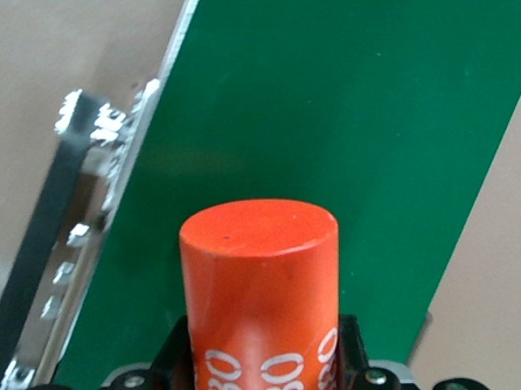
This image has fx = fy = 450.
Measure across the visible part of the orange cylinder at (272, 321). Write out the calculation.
Real size ≈ 4.3 cm
Endpoints: (188, 321), (337, 321)
Size in the image = 337 - 188 = 149 px
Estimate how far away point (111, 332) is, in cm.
16.8
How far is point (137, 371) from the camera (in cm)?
11.9
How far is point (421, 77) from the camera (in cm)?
18.8
